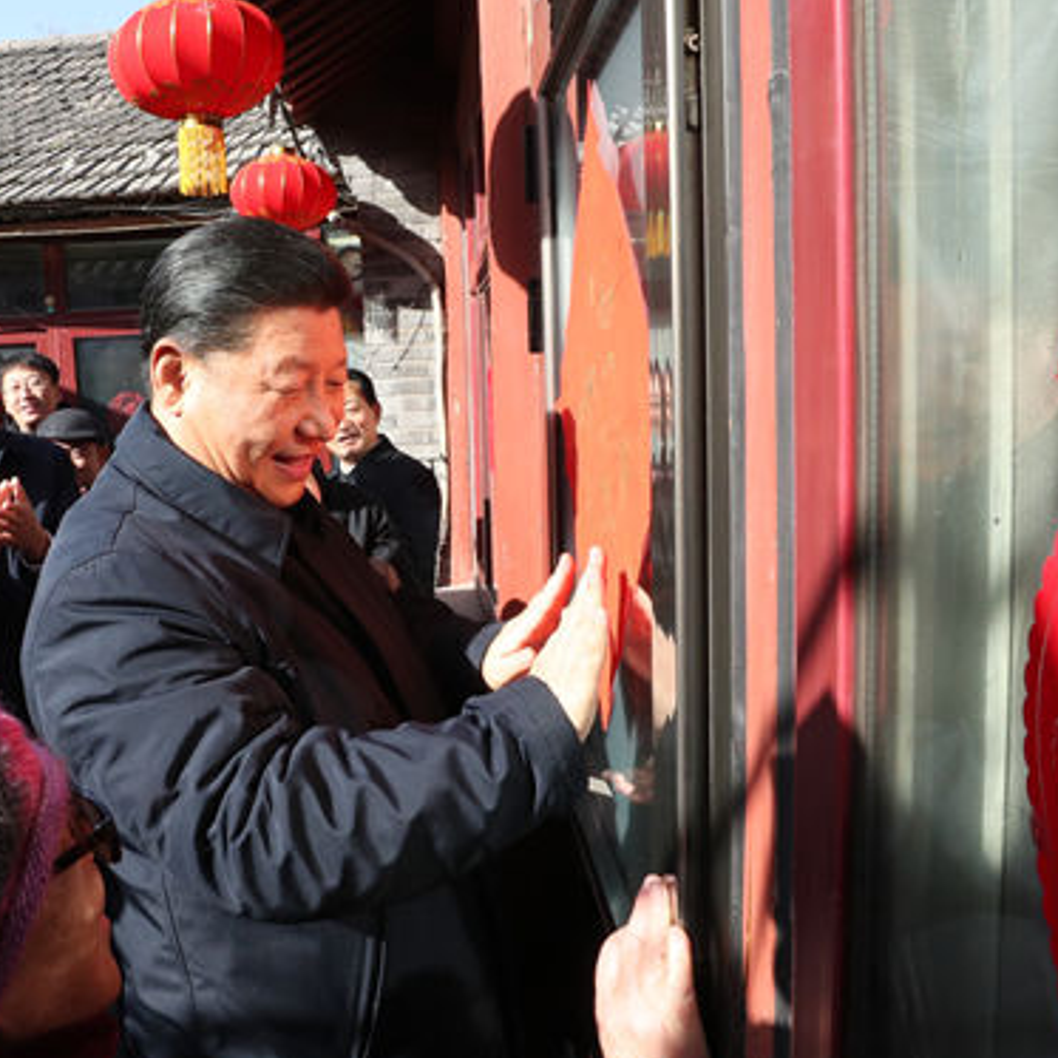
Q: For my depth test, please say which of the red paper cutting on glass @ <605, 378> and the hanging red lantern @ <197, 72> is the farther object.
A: the hanging red lantern
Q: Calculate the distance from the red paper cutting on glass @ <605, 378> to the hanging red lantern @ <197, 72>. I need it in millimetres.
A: 2502 millimetres
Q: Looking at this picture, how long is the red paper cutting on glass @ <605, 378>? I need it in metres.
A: 0.652 metres
